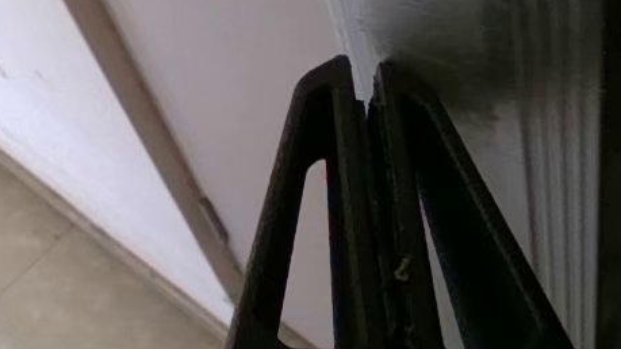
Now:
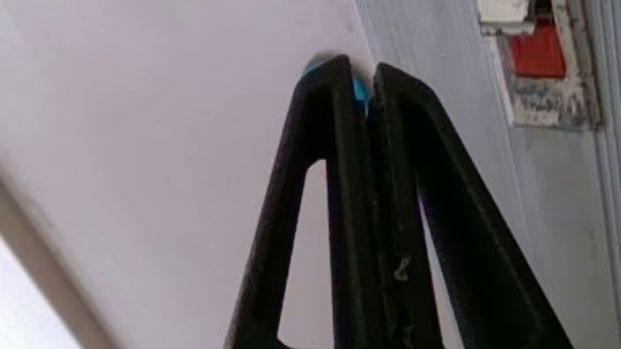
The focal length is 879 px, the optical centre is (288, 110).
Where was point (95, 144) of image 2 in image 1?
out of view
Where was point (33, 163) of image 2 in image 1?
out of view
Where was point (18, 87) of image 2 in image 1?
out of view
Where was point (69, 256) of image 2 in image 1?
out of view
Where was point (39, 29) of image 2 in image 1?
out of view
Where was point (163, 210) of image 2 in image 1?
out of view
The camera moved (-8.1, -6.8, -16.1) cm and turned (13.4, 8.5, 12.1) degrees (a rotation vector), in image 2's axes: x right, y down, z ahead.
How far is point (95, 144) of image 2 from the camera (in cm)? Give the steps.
In image 1: out of view, so can't triangulate
Estimated depth: about 77.5 cm
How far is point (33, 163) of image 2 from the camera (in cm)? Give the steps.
In image 1: out of view, so can't triangulate
Estimated depth: about 85.9 cm
